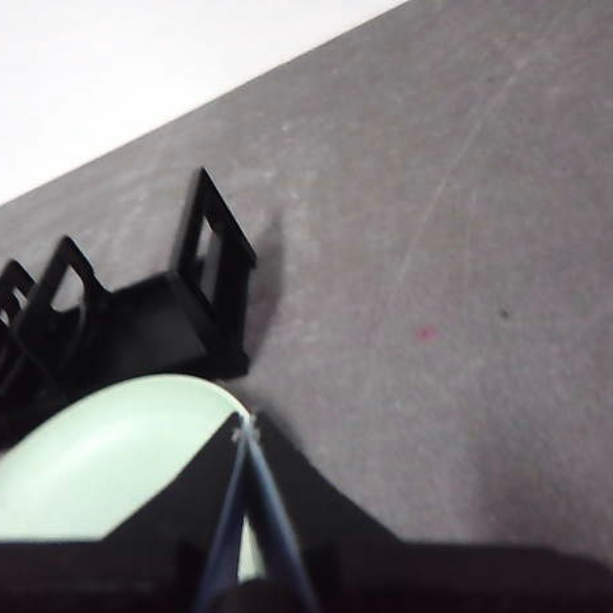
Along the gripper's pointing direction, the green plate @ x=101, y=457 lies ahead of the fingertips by 16.6 cm.
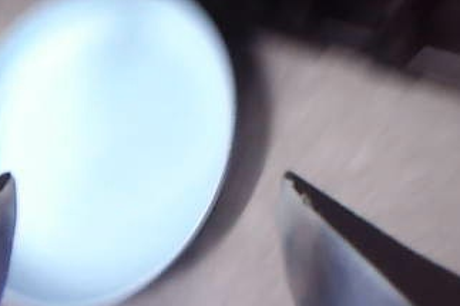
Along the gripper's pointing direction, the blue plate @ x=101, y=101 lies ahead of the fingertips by 26.0 cm.
